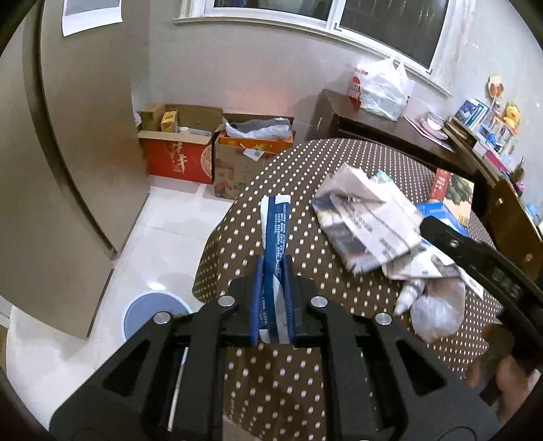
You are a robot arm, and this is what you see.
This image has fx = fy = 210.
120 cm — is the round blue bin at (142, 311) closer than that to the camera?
yes

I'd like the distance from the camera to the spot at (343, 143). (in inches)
14 in

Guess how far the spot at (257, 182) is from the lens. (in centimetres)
25 cm

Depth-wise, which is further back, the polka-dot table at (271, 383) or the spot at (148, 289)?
the spot at (148, 289)

